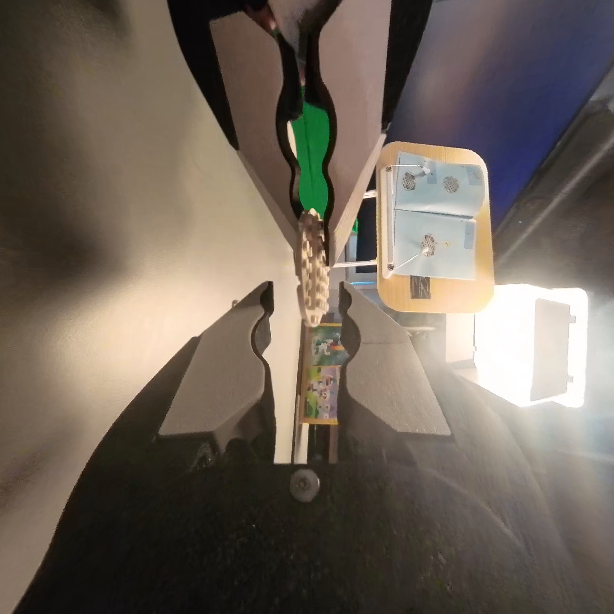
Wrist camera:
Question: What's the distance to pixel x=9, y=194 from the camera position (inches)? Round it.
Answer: 3 inches.

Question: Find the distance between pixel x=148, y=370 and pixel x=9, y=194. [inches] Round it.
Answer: 3 inches.

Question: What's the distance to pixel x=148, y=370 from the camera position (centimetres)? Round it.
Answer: 12 centimetres.

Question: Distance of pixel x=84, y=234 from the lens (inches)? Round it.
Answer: 4 inches.

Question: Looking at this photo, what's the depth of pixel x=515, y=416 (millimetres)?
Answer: 3040 millimetres.

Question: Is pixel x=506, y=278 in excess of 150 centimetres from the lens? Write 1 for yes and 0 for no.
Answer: 1

